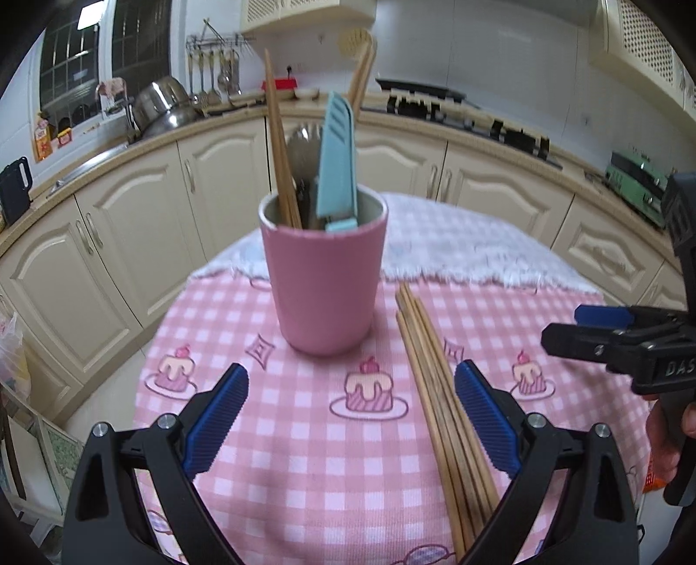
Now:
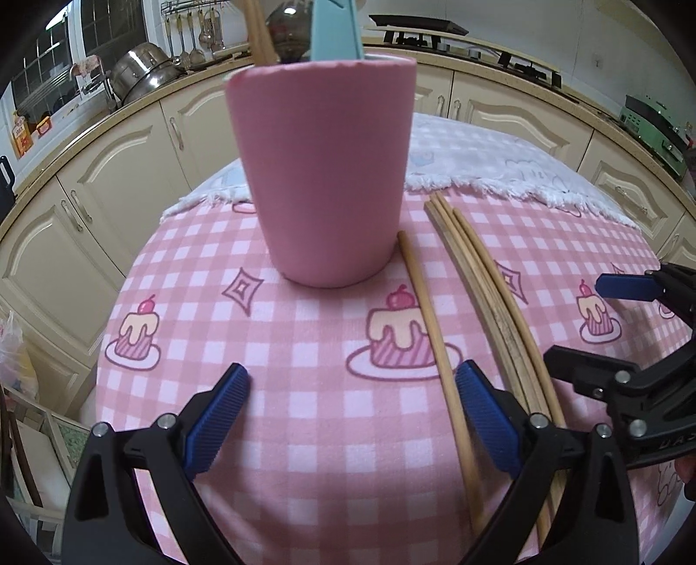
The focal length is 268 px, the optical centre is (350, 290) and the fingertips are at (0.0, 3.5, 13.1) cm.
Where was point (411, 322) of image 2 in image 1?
[375, 382]
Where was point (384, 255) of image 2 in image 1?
[360, 336]
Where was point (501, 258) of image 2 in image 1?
[450, 337]
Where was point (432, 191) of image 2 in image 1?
[404, 281]
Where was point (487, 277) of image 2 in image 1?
[433, 354]
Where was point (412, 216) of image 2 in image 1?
[385, 303]
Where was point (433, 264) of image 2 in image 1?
[396, 341]
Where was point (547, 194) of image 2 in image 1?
[504, 277]
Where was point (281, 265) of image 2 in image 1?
[288, 337]
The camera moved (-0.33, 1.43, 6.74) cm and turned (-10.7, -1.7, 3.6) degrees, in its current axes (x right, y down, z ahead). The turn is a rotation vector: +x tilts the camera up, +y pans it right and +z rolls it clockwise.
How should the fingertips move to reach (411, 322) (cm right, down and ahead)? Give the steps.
Same point in image 1: (375, 382)
Lens distortion: small
Without the rotation = (375, 382) rotated by (10.7, 1.7, -3.6) degrees = (386, 327)
Disparity in x = 386 − 411 = -25 px
Pixels from centre = 386 − 350 = 36 px
Depth = (focal length × move right − pixels from centre × move ahead) ÷ disparity = (268 × (-0.33) − 36 × 6.74) ÷ (-25) = (-88.44 − 242.64) ÷ (-25) = -331.08 ÷ (-25) = 13.2 cm
Right of the camera = (x − centre x) × depth ÷ focal length = (411 − 350) × 13.2 ÷ 268 = 3.0 cm
Down from the camera = (y − centre y) × depth ÷ focal length = (322 − 290) × 13.2 ÷ 268 = 1.6 cm
From the fingertips = (right, down, depth) − fingertips = (3.0, 1.6, 13.2) − (0.0, 3.5, 13.1) = (3.0, -1.9, 0.1) cm
Between the fingers? maybe
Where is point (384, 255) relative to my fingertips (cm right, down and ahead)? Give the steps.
Same point in image 1: (360, 336)
Lens distortion: small
Without the rotation = (360, 336) rotated by (10.7, 1.7, -3.6) degrees = (369, 285)
Disparity in y = 285 − 255 = 30 px
Pixels from centre = 285 − 290 = -5 px
Depth = (focal length × move down − pixels from centre × move ahead) ÷ disparity = (268 × 1.43 − (-5) × 6.74) ÷ 30 = (383.24 − (-33.7)) ÷ 30 = 416.94 ÷ 30 = 13.9 cm
Right of the camera = (x − centre x) × depth ÷ focal length = (384 − 350) × 13.9 ÷ 268 = 1.8 cm
Down from the camera = (y − centre y) × depth ÷ focal length = (255 − 290) × 13.9 ÷ 268 = -1.8 cm
From the fingertips = (right, down, depth) − fingertips = (1.8, -1.8, 13.9) − (0.0, 3.5, 13.1) = (1.8, -5.3, 0.8) cm
Between the fingers? no
